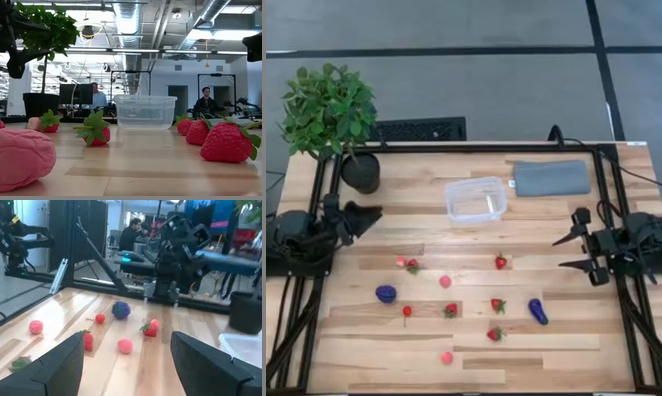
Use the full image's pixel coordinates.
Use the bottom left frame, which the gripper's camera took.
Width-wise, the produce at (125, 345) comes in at 3.3 centimeters.
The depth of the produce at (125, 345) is 42.1 centimeters.
